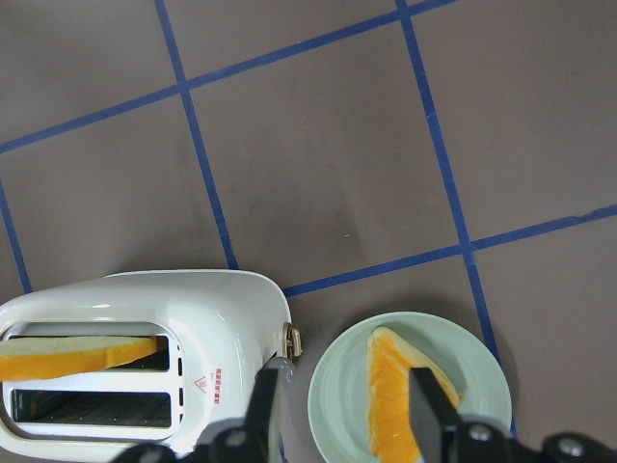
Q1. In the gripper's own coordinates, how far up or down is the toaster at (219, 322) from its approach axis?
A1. Shift 24 millimeters down.

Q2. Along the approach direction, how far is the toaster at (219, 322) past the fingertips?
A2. Still 157 millimeters.

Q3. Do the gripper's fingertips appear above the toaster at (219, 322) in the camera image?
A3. No.

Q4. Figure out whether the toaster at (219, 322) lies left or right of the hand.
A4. Left, no doubt.

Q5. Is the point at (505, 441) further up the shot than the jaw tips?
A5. No.

